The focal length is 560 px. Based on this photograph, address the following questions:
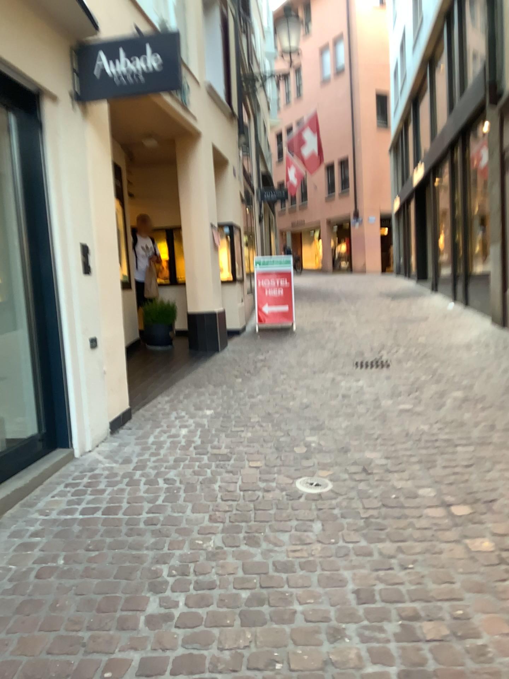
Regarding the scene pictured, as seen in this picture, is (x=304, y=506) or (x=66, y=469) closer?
(x=304, y=506)

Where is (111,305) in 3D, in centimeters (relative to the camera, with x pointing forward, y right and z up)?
(413, -104, 20)

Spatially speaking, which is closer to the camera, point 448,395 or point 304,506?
point 304,506

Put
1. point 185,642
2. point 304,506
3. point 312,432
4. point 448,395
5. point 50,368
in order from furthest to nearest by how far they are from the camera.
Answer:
point 448,395
point 312,432
point 50,368
point 304,506
point 185,642

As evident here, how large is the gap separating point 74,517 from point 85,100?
267 cm

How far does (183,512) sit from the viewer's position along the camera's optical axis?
2.81 meters

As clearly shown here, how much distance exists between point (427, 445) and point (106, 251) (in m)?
2.59

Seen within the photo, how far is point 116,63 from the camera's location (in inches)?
144

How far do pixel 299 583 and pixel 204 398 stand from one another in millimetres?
2782

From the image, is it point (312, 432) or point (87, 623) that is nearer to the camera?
point (87, 623)

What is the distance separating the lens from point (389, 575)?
2.24m

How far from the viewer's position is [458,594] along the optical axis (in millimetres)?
2113

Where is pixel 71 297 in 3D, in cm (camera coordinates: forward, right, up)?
(365, -118, 23)

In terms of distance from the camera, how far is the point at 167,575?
226 cm

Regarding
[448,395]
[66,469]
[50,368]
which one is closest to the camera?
[66,469]

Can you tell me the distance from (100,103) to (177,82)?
59 cm

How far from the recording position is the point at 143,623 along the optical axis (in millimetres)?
1976

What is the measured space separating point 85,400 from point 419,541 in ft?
7.46

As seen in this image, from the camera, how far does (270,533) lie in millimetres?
2582

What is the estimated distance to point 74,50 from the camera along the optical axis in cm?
369

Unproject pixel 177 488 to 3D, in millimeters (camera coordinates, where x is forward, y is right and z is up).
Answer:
(3100, -417, -858)

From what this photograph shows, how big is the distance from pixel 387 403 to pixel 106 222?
258cm

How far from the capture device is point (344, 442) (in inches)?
147
